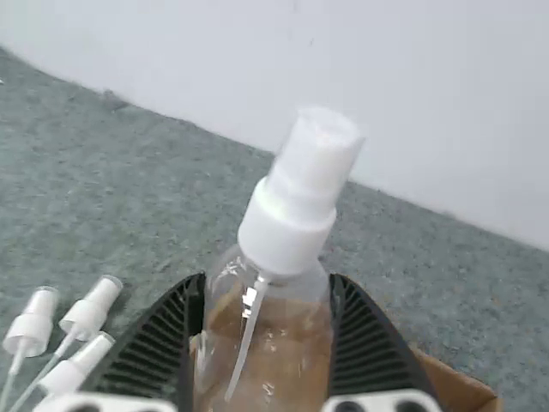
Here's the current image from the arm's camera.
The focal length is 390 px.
<question>I'm wondering how far the surface at [222, 266] is from the bottle at [275, 343].</question>
<answer>around 2.9 cm</answer>
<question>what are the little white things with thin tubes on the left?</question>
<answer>loose spray bottle tops</answer>
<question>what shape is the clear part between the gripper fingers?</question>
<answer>it's roughly cylindrical with rounded shoulders at the top.</answer>
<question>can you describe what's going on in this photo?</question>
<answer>a gripper with black ribbed fingers is holding a clear spray bottle with a white top. a few loose white spray tops with thin tubes are off to the left, and there's some brown cardboard below the bottle. the background is a grey-green surface and a plain white wall.</answer>
